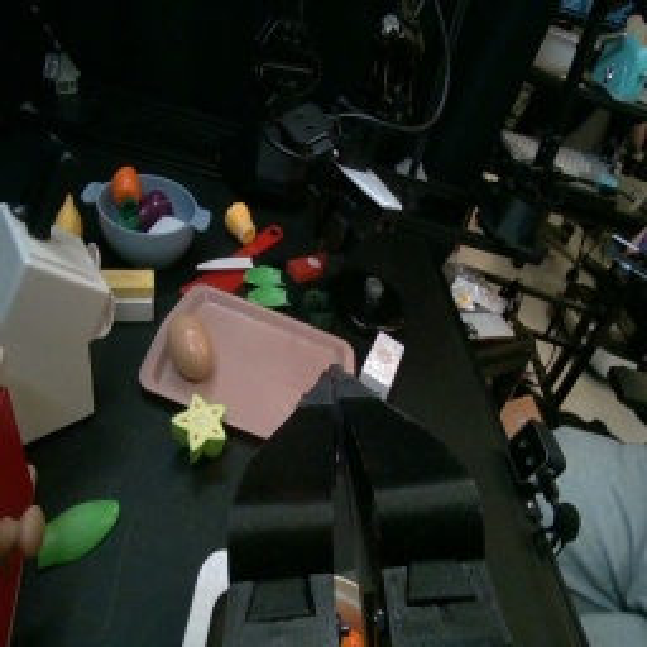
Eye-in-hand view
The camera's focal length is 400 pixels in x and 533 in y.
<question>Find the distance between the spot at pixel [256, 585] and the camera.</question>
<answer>7.0 cm.</answer>
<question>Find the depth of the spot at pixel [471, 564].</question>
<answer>7.1 cm.</answer>
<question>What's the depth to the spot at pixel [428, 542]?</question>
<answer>7.1 cm.</answer>
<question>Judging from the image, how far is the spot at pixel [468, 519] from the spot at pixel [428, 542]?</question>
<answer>0.8 cm.</answer>
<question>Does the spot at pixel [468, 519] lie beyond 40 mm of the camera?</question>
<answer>Yes.</answer>
